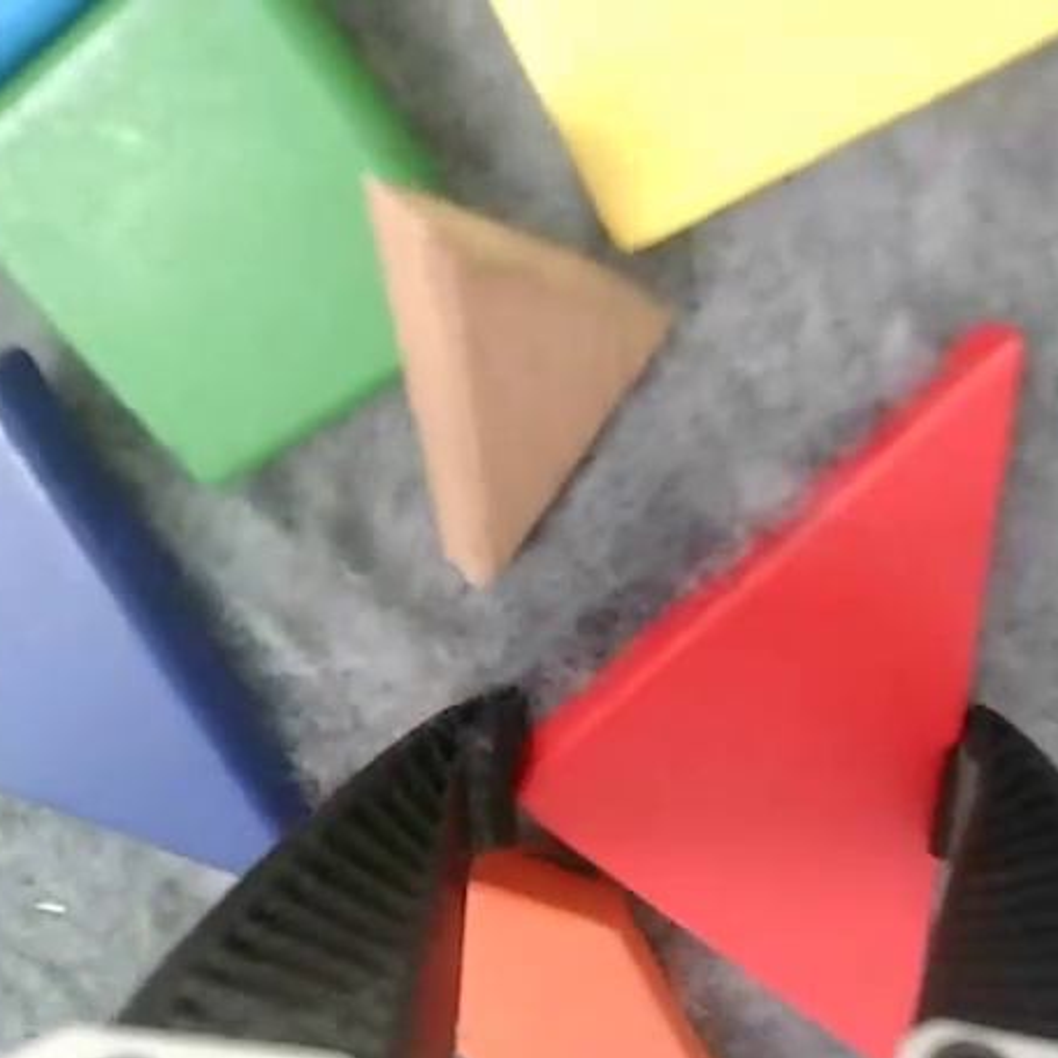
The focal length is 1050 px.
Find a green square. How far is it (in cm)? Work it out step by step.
Position in the image: (161, 179)
Endpoints: (70, 340), (373, 84)
Size in the image = √((373 - 70)² + (340 - 84)²) = 397 px
Physical size ≈ 3.5 cm
Distance from the camera = focal length · physical size / size in the image = 1050 · 3.5 / 397 = 9.3 cm
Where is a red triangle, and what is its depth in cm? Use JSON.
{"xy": [743, 771], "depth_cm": 11.9}
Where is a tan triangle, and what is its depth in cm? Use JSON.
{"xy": [523, 337], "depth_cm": 9.1}
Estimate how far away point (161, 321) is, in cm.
9.4
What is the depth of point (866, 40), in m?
0.088
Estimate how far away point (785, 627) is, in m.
0.112
